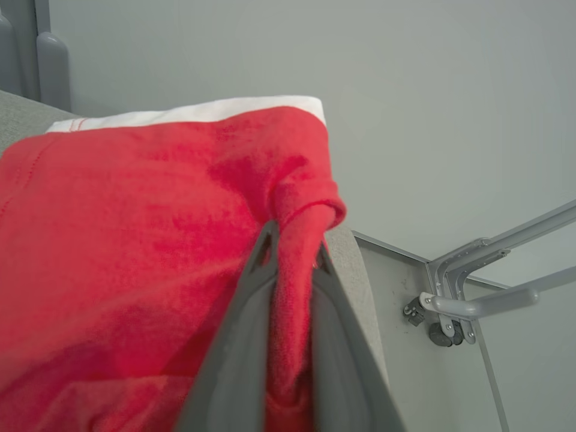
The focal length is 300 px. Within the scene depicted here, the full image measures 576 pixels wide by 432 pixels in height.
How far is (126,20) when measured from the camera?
38.7cm

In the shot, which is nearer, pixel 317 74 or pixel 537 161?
pixel 317 74

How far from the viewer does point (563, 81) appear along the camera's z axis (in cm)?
45.6

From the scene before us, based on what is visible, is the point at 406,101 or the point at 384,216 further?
the point at 384,216

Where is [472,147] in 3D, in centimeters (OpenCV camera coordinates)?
(36.8, -13.8, 57.5)

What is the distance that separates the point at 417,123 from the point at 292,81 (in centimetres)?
24.3

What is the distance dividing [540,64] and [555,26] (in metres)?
0.059

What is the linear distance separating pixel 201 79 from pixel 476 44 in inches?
16.26

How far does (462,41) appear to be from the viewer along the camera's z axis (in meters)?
0.410

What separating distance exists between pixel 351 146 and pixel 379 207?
231 millimetres

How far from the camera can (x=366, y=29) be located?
0.399m

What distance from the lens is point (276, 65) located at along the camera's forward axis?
1.451 ft

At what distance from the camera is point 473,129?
0.540 meters

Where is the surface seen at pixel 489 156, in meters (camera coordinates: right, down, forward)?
(0.412, -0.123, 0.587)

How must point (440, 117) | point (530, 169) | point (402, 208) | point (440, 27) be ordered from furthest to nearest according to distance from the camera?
point (402, 208) > point (530, 169) > point (440, 117) > point (440, 27)

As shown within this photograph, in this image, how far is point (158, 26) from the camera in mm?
394

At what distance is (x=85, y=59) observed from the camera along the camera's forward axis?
43.0 cm

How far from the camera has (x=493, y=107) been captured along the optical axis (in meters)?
0.499

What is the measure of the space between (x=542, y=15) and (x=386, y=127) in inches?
10.13

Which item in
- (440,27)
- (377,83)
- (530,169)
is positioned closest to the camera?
(440,27)

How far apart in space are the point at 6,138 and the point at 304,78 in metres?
0.381

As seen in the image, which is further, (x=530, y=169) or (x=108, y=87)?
(x=530, y=169)

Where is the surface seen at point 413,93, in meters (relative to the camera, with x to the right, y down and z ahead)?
(0.207, -0.204, 0.479)
